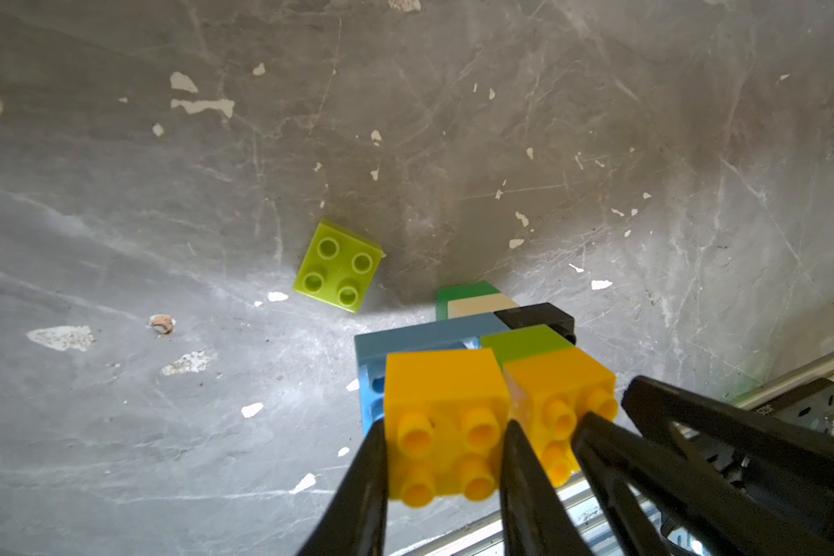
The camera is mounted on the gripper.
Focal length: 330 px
[request] For a two-finger grasp, how wide is the lime brick @ (343,257) (centimetres)? Return JSON.
[reply] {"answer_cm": 3.1}
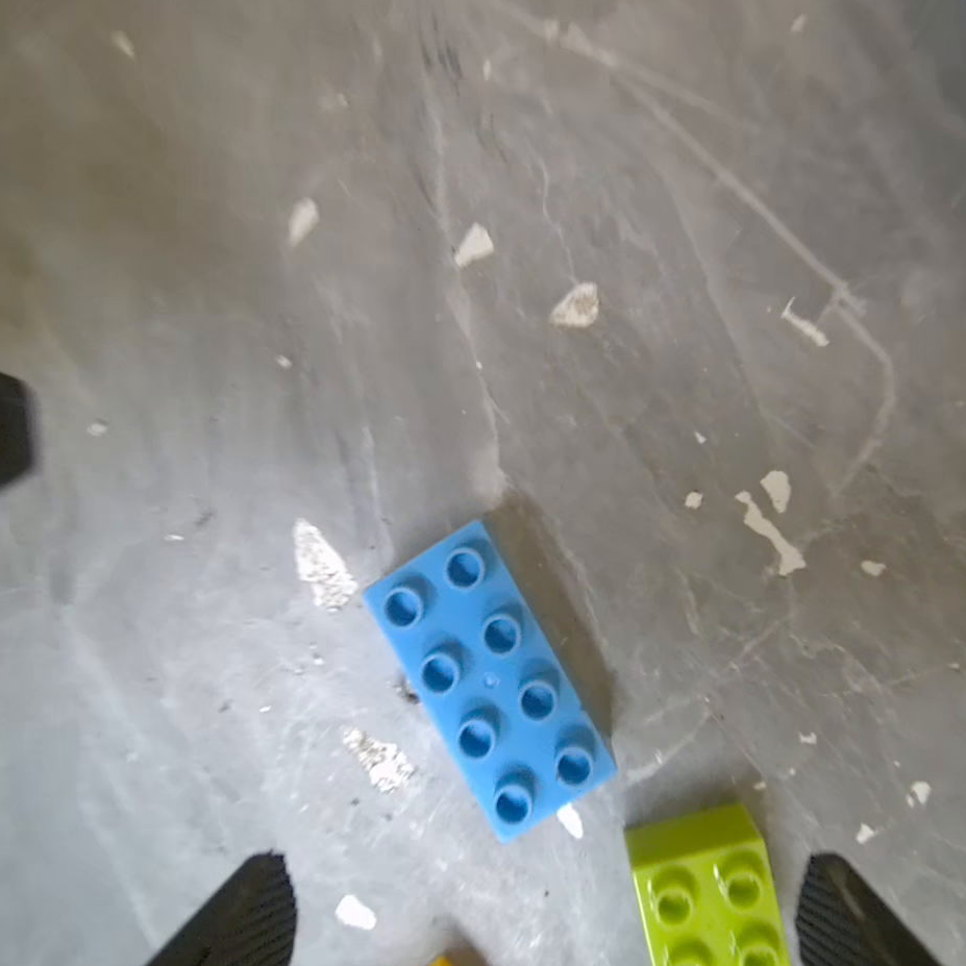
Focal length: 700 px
[request] For a two-finger grasp, how wide is the lego @ (450,608) (centimetres)? Return JSON.
[reply] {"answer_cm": 3.1}
